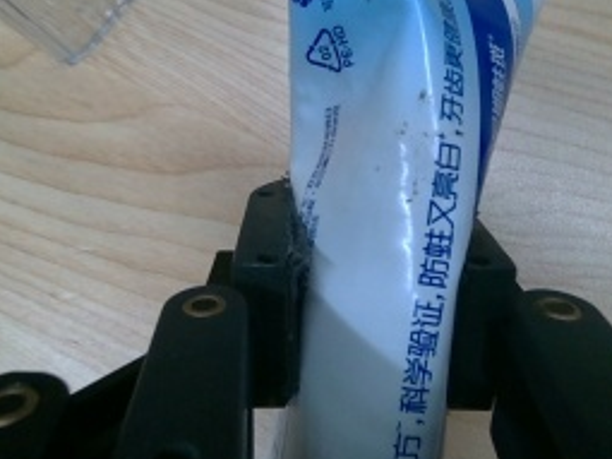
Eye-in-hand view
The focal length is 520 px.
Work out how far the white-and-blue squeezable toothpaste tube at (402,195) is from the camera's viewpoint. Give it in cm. 6.6
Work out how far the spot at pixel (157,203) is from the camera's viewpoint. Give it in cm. 16.6
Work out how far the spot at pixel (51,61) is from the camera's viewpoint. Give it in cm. 18.1
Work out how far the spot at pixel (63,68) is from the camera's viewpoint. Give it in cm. 17.9
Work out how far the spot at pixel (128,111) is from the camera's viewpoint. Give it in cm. 17.3
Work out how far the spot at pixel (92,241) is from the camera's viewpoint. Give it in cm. 16.6
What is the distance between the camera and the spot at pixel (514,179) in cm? 15.2
